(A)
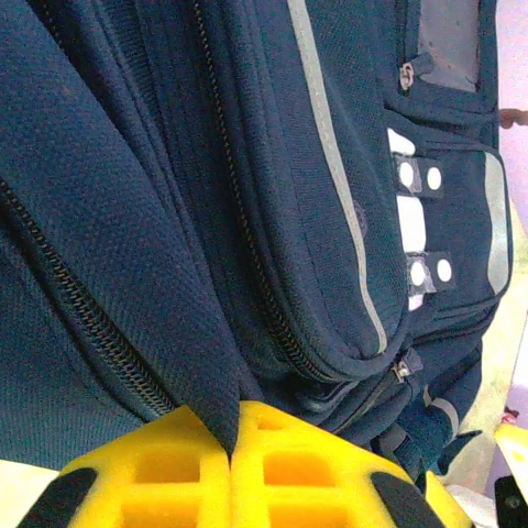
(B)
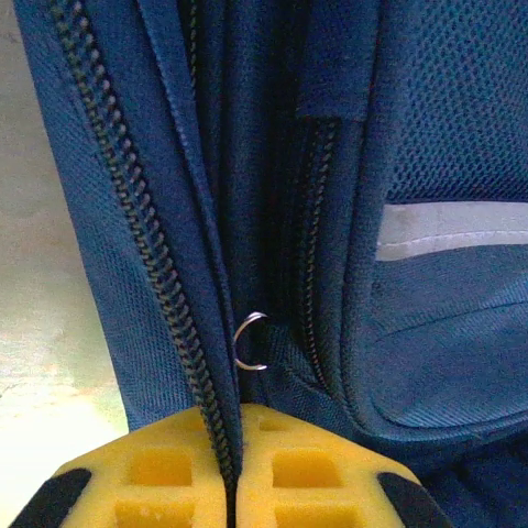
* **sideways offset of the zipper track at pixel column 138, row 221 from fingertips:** left by 0.5 inches
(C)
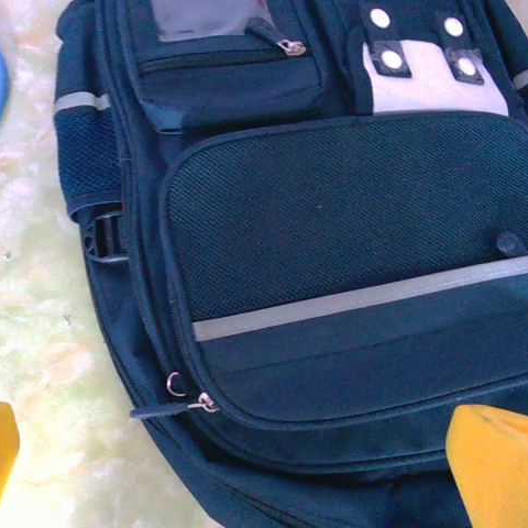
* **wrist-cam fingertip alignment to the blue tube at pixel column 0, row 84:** left by 7.1 inches, up by 1.3 inches
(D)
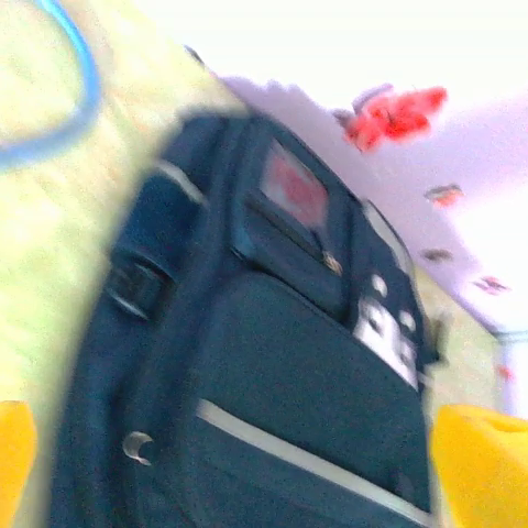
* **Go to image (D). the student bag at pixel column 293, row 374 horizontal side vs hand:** right
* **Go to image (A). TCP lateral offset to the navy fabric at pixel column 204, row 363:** left by 0.2 inches
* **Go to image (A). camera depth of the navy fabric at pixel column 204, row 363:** 3.1 inches
